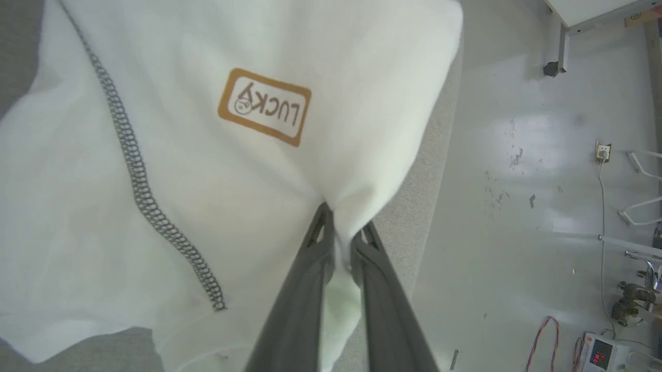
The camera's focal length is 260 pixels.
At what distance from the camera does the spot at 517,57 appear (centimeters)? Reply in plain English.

Its depth is about 98.6 centimeters.

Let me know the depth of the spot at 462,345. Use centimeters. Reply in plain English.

87.1 centimeters from the camera.

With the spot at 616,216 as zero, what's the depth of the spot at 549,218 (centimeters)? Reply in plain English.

That's about -42.2 centimeters.

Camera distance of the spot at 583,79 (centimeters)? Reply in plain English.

Estimated at 127.8 centimeters.

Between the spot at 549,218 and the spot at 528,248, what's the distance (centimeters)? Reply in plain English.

The distance is about 21.0 centimeters.

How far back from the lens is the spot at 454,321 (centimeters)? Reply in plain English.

It's roughly 84.8 centimeters from the lens.

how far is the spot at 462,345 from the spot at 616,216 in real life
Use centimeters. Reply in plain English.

Around 156.8 centimeters, point to point.

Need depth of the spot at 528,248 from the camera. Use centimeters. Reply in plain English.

Roughly 105.1 centimeters.

